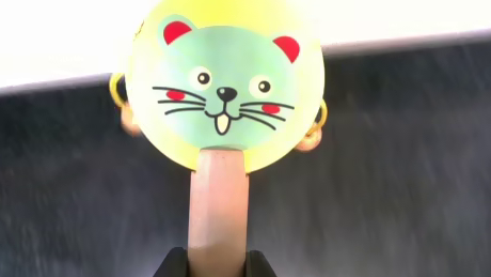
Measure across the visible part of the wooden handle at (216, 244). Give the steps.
Real span ~ 1.4 cm
Endpoints: (188, 243), (244, 245)
Span in the image = sqrt((244 - 188)**2 + (245 - 243)**2) = 56 px
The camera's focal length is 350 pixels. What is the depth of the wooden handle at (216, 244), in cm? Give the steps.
Distance = focal length * real span / span in the image = 350 * 1.4 / 56 = 8.7 cm
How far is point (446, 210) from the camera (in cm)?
22.6
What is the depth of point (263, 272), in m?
0.08
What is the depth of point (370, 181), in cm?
23.0
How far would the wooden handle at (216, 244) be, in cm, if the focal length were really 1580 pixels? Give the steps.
Distance = focal length * real span / span in the image = 1580 * 1.4 / 56 = 39.5 cm
